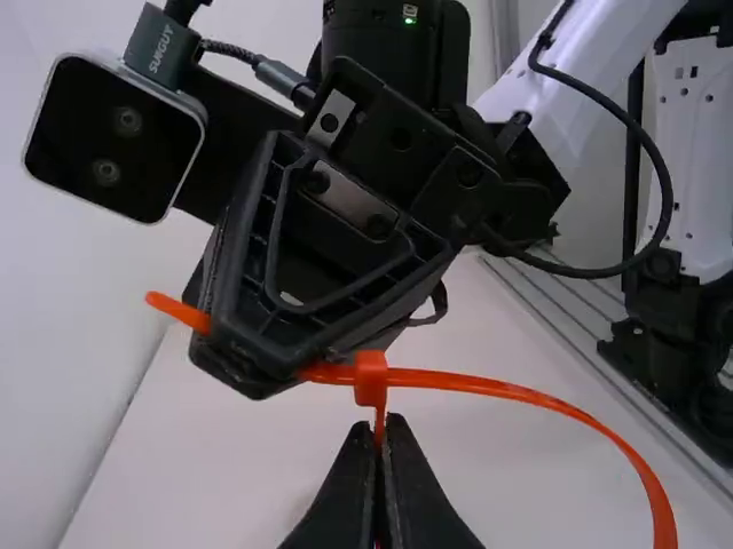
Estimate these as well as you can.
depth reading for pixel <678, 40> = 0.336 m
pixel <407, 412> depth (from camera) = 0.582 m
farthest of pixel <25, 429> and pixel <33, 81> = pixel <33, 81>
